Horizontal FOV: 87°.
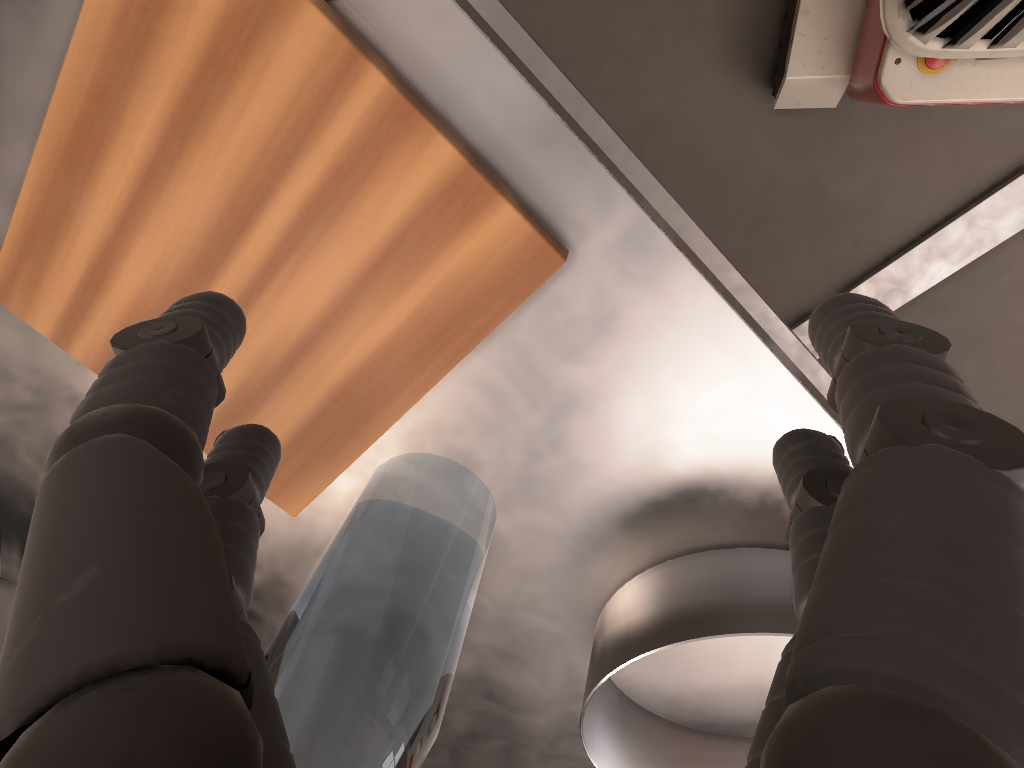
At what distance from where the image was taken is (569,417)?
41.8 cm

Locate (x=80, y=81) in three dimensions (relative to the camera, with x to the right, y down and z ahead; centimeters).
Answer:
(-26.4, -18.5, 33.0)

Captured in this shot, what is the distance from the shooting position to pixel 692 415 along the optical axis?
398 millimetres

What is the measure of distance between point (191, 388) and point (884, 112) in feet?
4.237

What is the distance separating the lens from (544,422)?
424 mm

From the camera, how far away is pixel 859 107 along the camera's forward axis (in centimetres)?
101.3

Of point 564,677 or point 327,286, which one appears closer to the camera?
point 327,286

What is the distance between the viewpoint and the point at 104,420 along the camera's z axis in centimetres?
7.6

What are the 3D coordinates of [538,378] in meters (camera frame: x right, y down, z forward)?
(0.020, -0.004, 0.405)

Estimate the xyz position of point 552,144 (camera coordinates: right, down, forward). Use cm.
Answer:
(2.4, -14.3, 32.3)

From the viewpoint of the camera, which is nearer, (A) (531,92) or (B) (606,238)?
(A) (531,92)

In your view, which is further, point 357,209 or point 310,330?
point 310,330

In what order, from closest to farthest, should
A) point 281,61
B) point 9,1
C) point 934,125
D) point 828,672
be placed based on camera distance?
1. point 828,672
2. point 281,61
3. point 9,1
4. point 934,125

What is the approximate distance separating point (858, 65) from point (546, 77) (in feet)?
1.630

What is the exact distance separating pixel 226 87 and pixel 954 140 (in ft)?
4.100

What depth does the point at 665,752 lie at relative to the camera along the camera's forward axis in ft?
1.830

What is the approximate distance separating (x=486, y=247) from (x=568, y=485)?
0.214m

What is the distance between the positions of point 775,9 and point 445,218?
3.241 feet

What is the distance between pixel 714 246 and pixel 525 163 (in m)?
0.714

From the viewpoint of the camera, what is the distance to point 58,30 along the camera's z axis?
0.339 m

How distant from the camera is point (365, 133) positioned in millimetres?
317

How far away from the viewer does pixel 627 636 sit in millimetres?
434

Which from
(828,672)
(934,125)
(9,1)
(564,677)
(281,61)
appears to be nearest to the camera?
(828,672)
